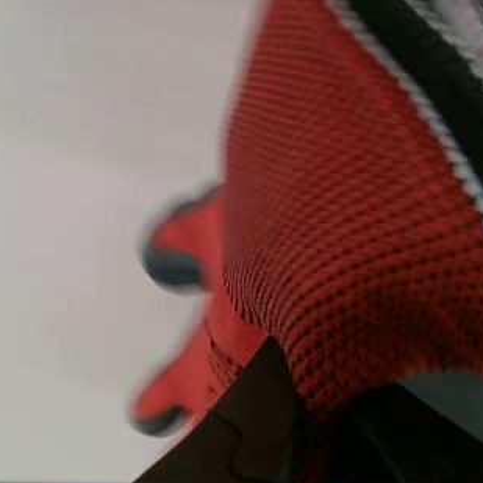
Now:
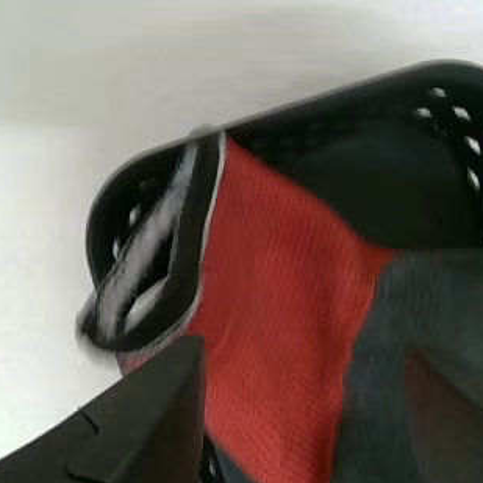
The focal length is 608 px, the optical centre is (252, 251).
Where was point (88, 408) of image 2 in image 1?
on the gripper
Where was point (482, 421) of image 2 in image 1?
on the gripper
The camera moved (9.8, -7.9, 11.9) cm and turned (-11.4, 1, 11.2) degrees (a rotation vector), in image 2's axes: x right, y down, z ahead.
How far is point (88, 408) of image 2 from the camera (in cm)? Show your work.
Match in image 1: it moves with the camera, so can't triangulate
Depth ≈ 7.4 cm
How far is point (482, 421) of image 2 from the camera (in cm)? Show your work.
Match in image 1: it moves with the camera, so can't triangulate
Depth ≈ 7.5 cm
